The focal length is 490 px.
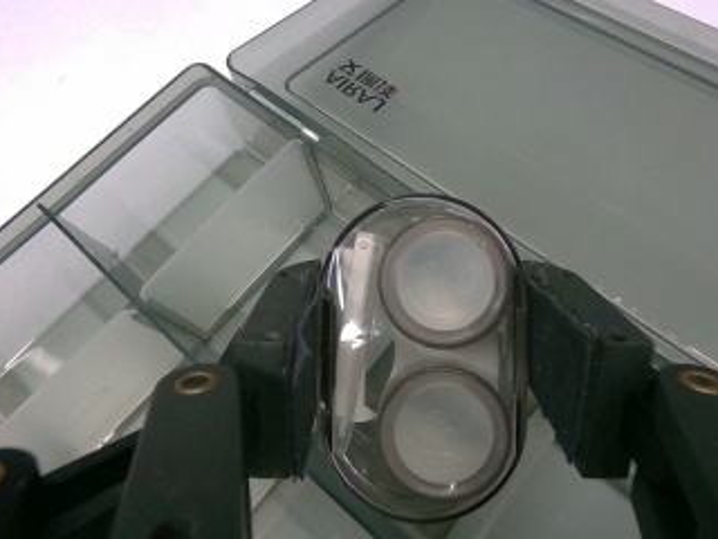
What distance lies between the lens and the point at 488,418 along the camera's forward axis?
0.081 meters

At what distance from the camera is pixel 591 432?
0.069 m

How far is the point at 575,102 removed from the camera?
178mm

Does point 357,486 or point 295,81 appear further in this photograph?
point 295,81

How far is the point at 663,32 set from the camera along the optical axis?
182mm

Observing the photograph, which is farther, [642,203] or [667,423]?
[642,203]

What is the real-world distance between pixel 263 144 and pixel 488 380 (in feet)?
0.444

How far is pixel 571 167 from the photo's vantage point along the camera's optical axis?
168 millimetres

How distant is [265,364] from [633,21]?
0.202 metres

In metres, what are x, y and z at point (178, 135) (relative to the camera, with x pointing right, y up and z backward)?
(-0.059, 0.043, -0.161)

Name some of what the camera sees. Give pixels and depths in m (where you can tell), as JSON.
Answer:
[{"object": "clear oval case", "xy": [422, 355]}, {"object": "lid", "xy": [600, 178], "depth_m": 0.165}]

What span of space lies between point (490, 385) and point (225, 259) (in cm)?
9.1

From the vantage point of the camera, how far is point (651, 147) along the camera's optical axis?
167 millimetres

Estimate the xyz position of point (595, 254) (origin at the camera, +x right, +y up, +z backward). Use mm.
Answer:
(76, 5, -153)

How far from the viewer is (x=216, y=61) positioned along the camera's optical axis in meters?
0.213

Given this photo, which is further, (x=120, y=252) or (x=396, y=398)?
(x=120, y=252)

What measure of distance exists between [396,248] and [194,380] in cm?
3.9

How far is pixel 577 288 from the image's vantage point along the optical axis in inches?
3.30
